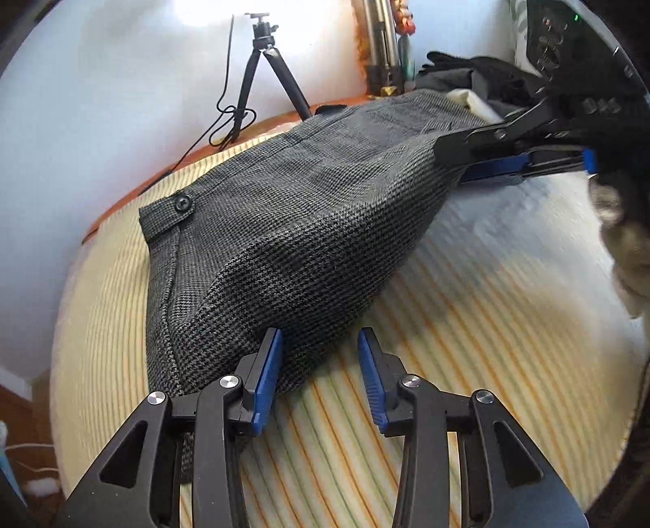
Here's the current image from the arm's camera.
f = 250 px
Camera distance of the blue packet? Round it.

I can't see the blue packet here.

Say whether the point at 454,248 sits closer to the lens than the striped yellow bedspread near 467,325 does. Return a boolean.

false

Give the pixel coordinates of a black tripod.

249,80

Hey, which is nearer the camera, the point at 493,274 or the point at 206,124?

Out of the point at 493,274 and the point at 206,124, closest to the camera is the point at 493,274.

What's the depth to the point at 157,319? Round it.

The z-distance from the camera to the point at 157,319 is 13 centimetres.

